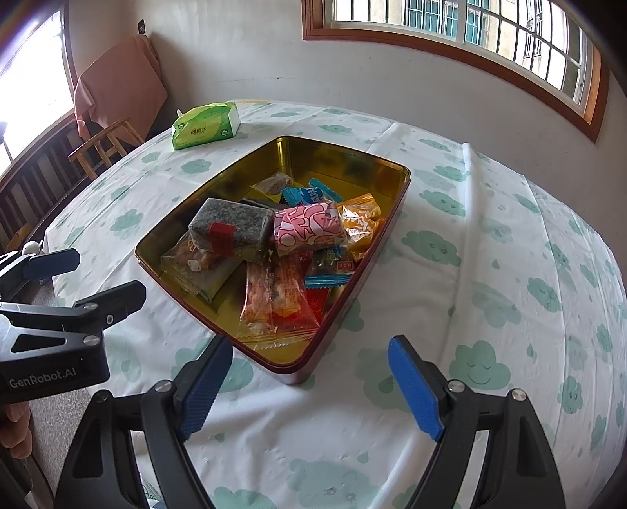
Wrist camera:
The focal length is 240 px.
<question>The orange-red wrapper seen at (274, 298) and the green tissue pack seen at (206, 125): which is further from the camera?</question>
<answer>The green tissue pack is farther.</answer>
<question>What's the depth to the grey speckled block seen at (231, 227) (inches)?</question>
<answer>The grey speckled block seen at (231, 227) sits about 6.4 in away.</answer>
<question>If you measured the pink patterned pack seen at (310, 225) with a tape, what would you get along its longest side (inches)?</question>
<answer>Roughly 1.9 in at its longest.</answer>
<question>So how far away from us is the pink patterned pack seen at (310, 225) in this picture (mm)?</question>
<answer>Its depth is about 163 mm.</answer>
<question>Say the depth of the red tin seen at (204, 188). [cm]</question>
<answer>21.8 cm or so.</answer>
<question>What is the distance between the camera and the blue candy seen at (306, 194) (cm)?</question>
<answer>That's 23.6 cm.</answer>
